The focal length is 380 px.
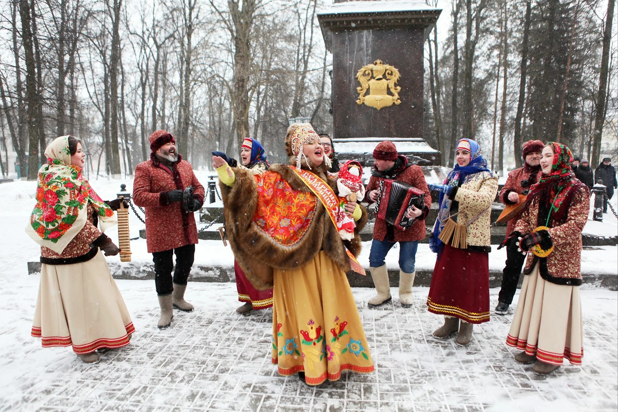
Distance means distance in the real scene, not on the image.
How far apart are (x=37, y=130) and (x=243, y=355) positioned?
18.3 m

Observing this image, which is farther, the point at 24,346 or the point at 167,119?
the point at 167,119

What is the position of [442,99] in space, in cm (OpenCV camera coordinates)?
(1037, -827, 2967)

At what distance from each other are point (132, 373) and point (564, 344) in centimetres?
339

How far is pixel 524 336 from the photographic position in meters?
3.10

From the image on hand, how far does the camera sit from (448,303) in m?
3.48

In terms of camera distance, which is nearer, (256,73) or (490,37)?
(256,73)

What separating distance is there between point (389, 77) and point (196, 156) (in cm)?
5323

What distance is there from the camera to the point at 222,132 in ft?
123

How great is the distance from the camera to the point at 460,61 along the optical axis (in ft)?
75.7

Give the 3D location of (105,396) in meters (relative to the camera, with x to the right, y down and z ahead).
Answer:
(-1.49, 1.39, 2.79)

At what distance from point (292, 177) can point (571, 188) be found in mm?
2089

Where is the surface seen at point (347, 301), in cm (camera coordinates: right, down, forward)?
(29, 72, 286)

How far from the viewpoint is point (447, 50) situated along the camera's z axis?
2611 cm

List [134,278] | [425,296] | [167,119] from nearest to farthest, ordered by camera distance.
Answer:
1. [425,296]
2. [134,278]
3. [167,119]

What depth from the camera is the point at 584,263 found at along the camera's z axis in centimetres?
524

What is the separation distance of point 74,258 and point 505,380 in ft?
11.8

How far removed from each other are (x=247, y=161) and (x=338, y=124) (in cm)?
435

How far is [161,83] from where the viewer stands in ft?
100.0

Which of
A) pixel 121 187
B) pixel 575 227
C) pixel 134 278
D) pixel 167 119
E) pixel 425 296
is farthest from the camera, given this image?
pixel 167 119

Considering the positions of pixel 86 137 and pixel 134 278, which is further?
pixel 86 137

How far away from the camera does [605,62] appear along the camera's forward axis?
14023 millimetres

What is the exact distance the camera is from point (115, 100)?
70.1 ft
